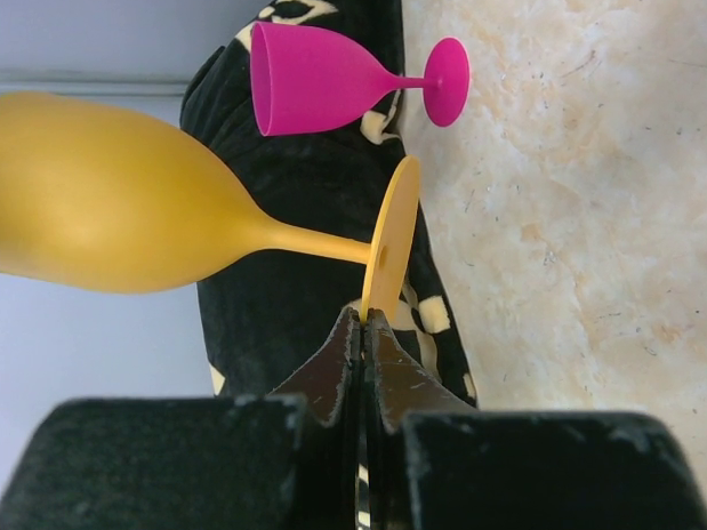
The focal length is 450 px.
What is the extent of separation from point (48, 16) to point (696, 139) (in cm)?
73.8

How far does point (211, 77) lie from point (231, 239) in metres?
0.43

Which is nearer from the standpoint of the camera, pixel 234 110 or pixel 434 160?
pixel 434 160

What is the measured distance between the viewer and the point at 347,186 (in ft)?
1.50

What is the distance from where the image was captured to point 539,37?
0.29 metres

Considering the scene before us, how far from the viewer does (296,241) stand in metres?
0.17

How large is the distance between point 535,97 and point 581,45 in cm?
4.5

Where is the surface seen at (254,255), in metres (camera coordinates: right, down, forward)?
(-0.100, -0.010, 0.453)

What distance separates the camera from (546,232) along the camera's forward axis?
1.006 feet

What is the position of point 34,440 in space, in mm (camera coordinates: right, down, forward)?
(-24, 13, 34)

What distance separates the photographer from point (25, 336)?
1.961 ft

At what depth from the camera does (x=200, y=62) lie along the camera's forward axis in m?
0.72

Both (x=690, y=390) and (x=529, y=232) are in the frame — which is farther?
(x=529, y=232)

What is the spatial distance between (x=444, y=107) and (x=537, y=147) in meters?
0.12

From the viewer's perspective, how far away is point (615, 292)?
0.856 ft

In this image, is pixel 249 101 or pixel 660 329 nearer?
pixel 660 329

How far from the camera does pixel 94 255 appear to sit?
0.529 feet
